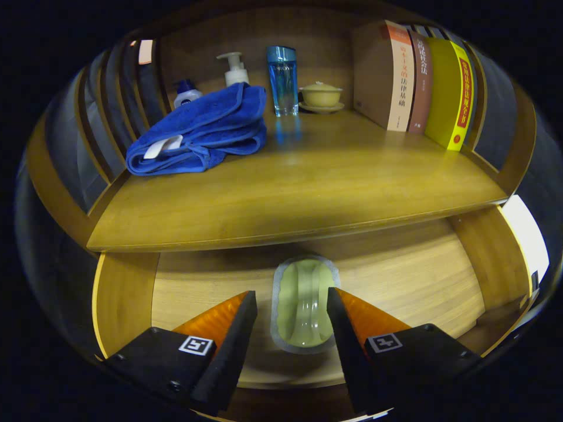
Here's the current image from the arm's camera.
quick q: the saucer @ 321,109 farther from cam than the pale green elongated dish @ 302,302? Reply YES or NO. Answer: YES
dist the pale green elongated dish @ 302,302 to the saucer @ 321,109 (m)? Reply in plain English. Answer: Straight-line distance, the pale green elongated dish @ 302,302 to the saucer @ 321,109: 0.353 m.
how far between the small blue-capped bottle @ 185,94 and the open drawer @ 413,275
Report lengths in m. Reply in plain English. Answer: Straight-line distance, the small blue-capped bottle @ 185,94 to the open drawer @ 413,275: 0.532 m.
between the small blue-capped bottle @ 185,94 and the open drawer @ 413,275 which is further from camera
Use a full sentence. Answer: Comparing the open drawer @ 413,275 and the small blue-capped bottle @ 185,94, the more distant object is the small blue-capped bottle.
